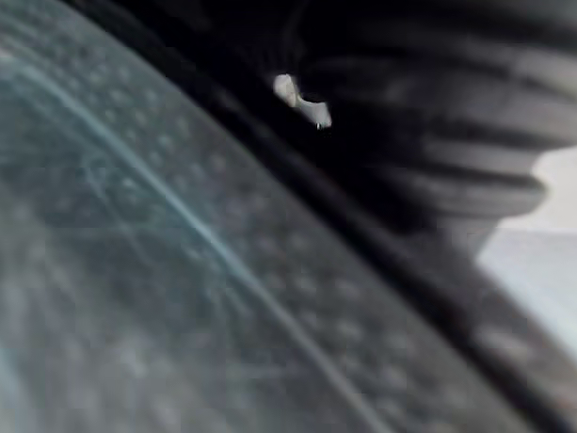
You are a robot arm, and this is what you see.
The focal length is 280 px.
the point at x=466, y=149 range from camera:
7.7 centimeters.
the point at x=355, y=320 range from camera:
5.4 centimeters.
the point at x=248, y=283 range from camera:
5.8 centimeters.
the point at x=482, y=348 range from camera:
5.0 centimeters.
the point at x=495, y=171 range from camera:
7.6 centimeters.
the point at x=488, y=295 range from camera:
5.5 centimeters.
